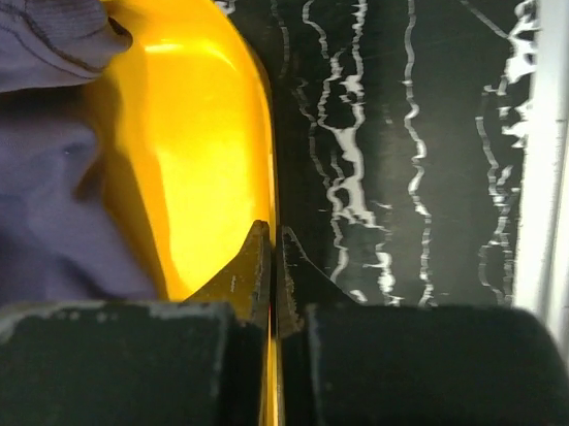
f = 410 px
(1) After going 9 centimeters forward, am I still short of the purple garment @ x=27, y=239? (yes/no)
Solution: no
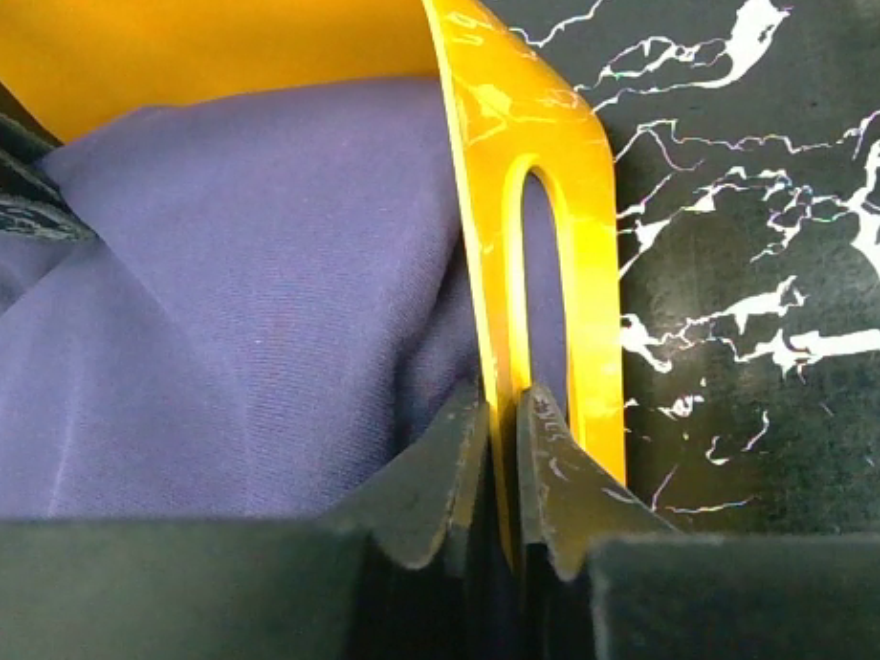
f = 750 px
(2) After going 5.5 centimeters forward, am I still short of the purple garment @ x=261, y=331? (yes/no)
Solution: no
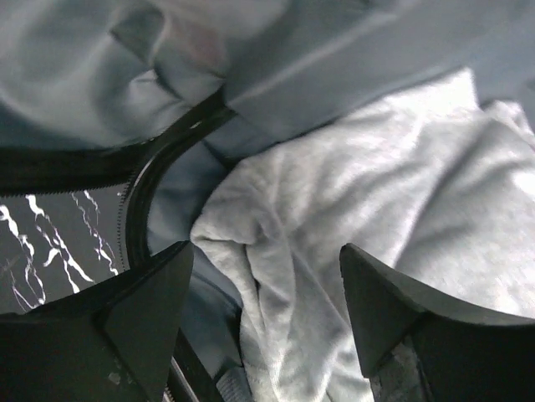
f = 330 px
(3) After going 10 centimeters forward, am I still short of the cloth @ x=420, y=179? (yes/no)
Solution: no
